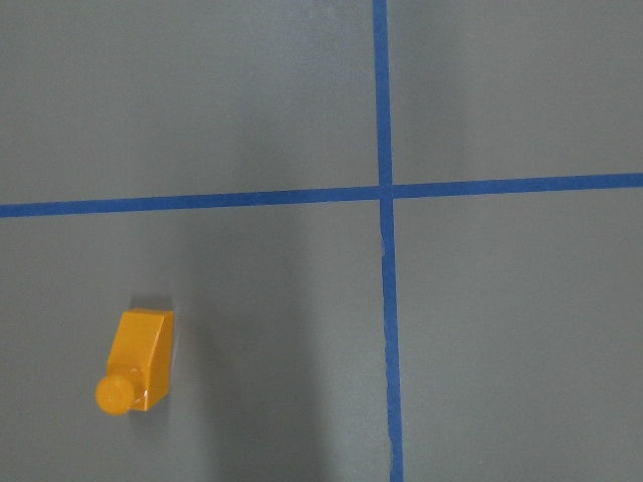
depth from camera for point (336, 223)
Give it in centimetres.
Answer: 34.3 centimetres, roughly.
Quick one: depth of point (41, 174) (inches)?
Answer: 14.1 inches from the camera.
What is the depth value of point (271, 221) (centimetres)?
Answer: Roughly 34.7 centimetres from the viewpoint.
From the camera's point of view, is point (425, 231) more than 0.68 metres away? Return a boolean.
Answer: False
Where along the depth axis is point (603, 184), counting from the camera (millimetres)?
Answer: Approximately 329 millimetres.
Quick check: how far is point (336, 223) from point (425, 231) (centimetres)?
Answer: approx 6.6 centimetres
